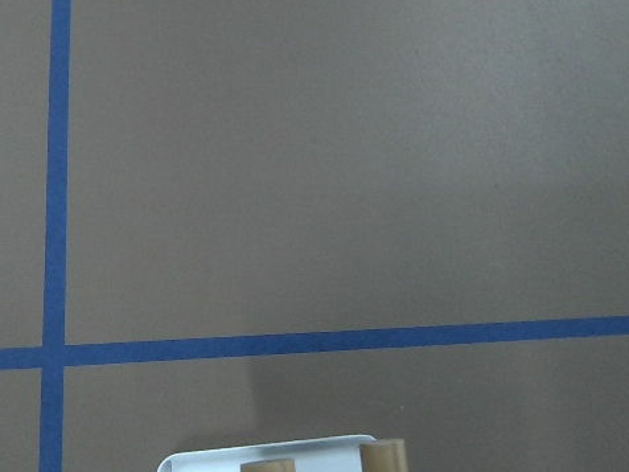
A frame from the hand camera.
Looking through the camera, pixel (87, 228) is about 303 mm away.
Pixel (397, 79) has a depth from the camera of 364 mm.
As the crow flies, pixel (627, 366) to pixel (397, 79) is 202 mm.
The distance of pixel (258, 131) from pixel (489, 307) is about 156 mm.
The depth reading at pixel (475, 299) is 331 mm.
